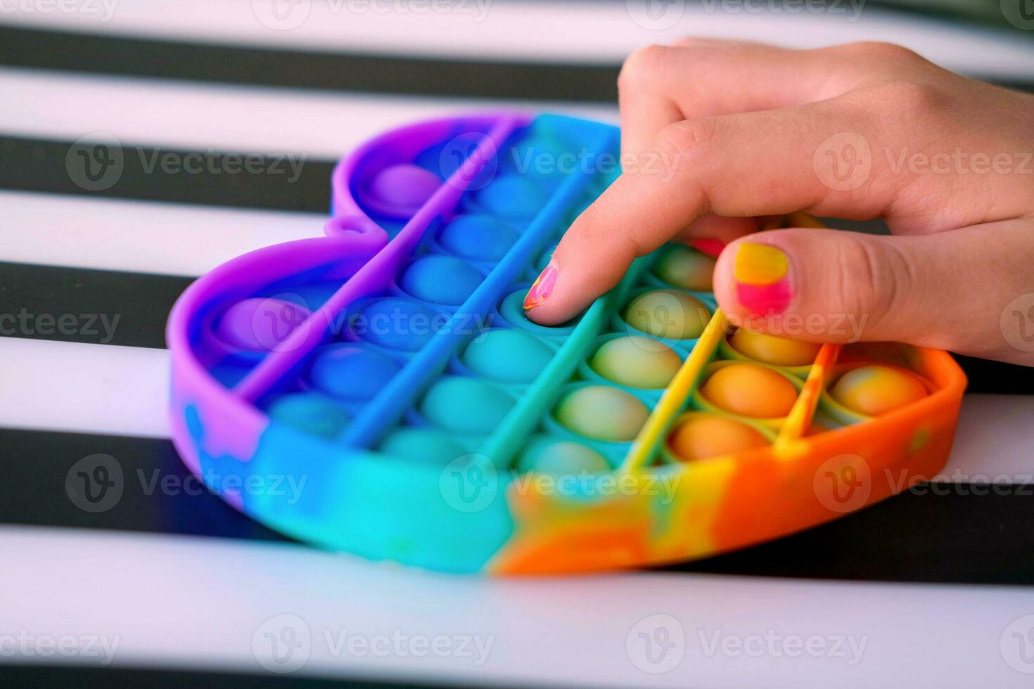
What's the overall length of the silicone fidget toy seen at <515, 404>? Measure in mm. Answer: The object referred to as the silicone fidget toy seen at <515, 404> is roughly 120 mm long.
